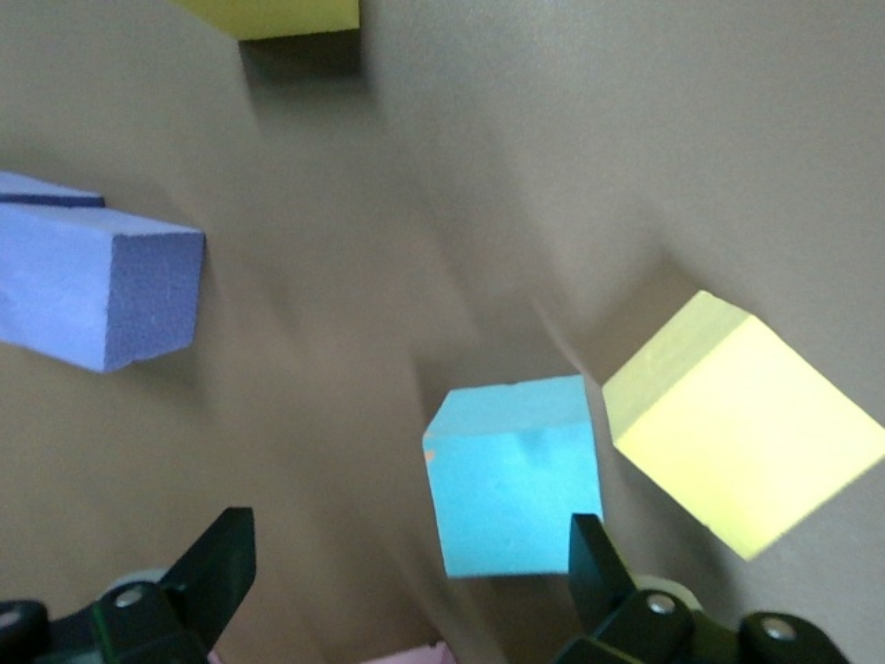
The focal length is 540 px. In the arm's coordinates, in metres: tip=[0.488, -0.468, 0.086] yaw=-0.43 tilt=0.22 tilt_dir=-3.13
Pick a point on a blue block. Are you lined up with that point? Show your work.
Blue block: at (513, 473)
Going straight down, the gripper lands at: (439, 484)
Gap right in the picture ≈ 0.028 m
Gap up in the picture ≈ 0.006 m
Picture right, in the arm's axes = (cos(yaw), sin(yaw)) = (cos(-0.43), sin(-0.43)) = (0.909, -0.417)
Picture up, in the arm's axes = (-sin(yaw), cos(yaw)) = (0.417, 0.909)
Move = gap right × picture right + gap up × picture up = 0.028 × (0.909, -0.417) + 0.006 × (0.417, 0.909) = (0.028, -0.006) m
Goal = tip + move = (0.488, -0.468) + (0.028, -0.006) = (0.516, -0.474) m
Length of the move = √(0.028² + (-0.006)²) = 0.029 m
Lined up (within 0.02 m)? 0.029 ≥ 0.02, so no
